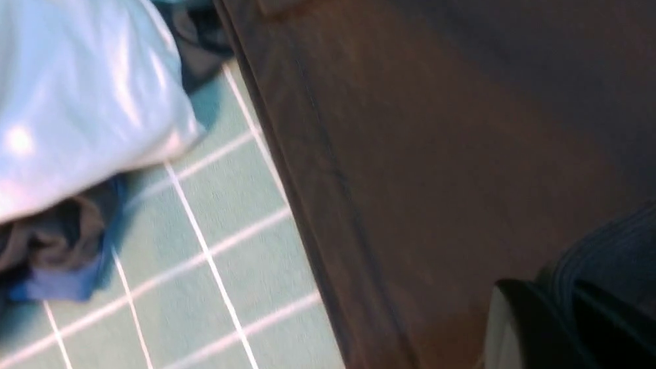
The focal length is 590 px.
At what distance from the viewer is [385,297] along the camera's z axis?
0.825 ft

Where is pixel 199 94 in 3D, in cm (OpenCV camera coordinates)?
(-6.1, -4.3, 27.9)

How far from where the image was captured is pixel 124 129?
0.830ft

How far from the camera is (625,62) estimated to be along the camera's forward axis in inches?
8.72

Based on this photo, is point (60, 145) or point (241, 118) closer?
point (60, 145)

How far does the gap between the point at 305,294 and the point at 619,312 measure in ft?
0.578

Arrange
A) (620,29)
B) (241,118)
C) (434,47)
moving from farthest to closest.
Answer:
1. (241,118)
2. (434,47)
3. (620,29)

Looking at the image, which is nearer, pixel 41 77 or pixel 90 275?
pixel 41 77

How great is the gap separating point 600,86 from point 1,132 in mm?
232

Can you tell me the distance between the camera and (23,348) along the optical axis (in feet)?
0.989

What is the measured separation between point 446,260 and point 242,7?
144 mm

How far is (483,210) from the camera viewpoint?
0.241 meters

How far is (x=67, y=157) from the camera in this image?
0.794 ft

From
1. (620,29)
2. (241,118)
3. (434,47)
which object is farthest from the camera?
(241,118)

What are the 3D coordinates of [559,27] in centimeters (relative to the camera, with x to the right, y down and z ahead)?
(8.8, -6.0, 23.0)

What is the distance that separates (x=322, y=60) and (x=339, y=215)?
0.069 meters

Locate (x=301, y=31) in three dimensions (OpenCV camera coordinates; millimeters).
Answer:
(-12, -69, 264)

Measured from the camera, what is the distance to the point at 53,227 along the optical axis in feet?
0.856

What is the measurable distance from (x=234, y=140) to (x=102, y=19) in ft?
0.254

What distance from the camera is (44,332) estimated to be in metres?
0.299

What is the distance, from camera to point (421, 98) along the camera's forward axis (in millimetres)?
249
